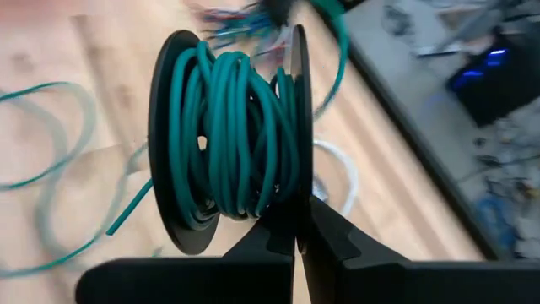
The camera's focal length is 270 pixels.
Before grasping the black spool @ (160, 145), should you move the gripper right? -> No
